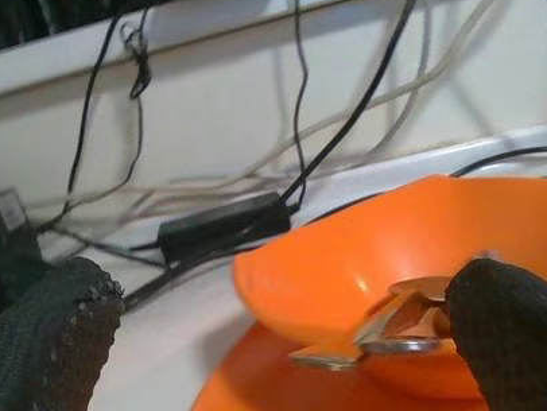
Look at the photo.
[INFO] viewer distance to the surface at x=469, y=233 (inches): 12.9
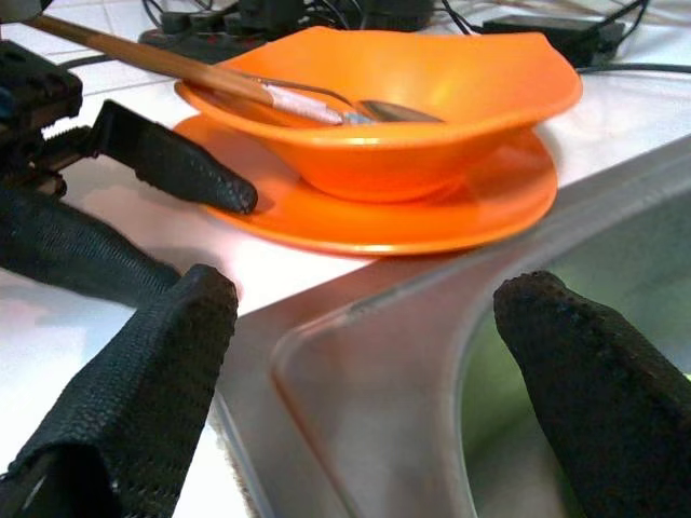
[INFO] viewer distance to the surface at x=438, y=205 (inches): 8.1
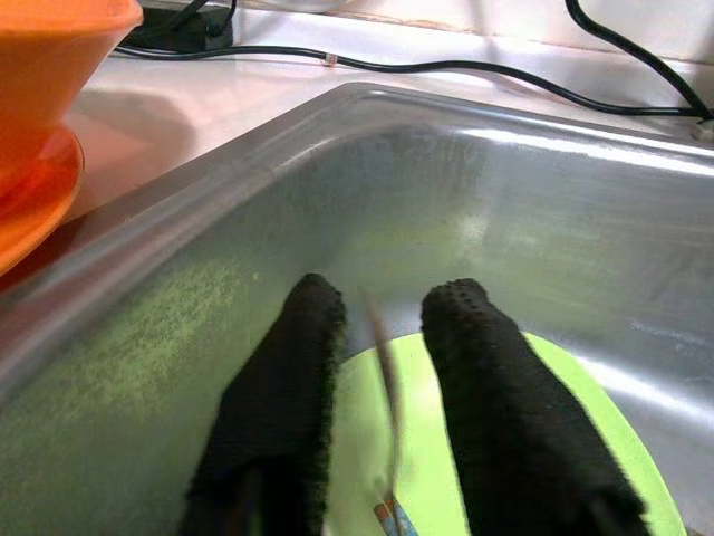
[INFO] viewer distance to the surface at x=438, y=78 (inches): 14.3
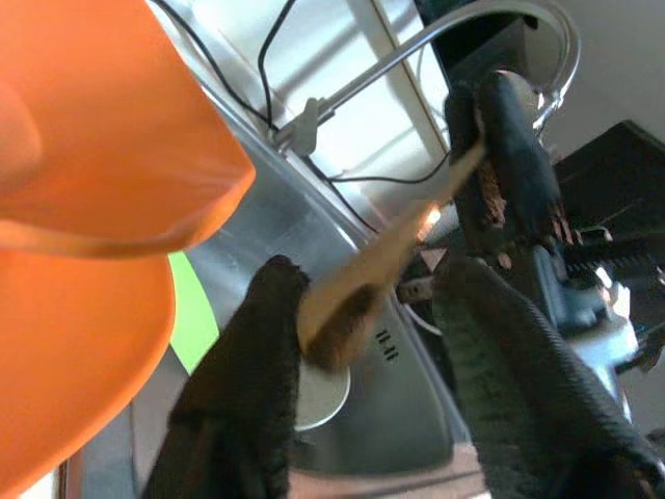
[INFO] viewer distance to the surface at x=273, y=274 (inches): 3.4
